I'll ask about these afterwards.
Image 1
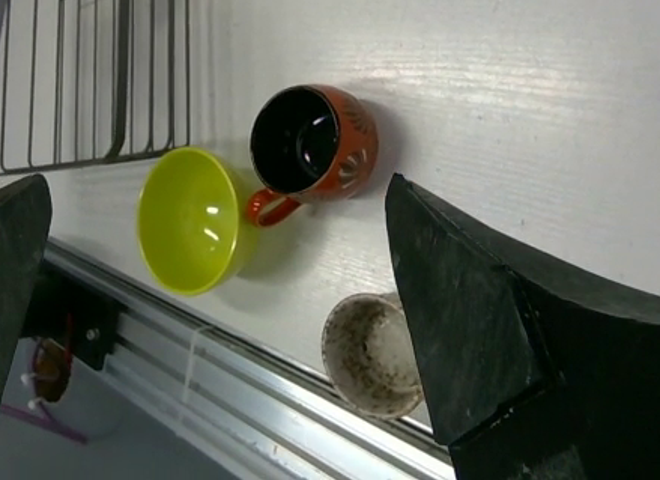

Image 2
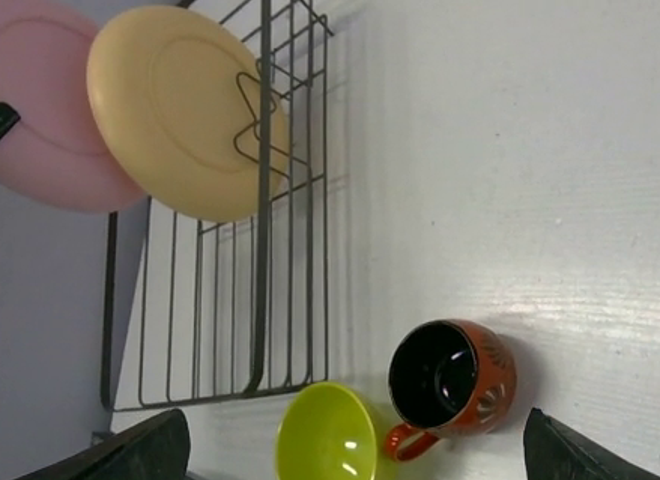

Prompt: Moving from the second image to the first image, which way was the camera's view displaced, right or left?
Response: right

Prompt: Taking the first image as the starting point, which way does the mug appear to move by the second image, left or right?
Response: right

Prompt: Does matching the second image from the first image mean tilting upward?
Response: yes

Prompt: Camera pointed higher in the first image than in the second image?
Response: no

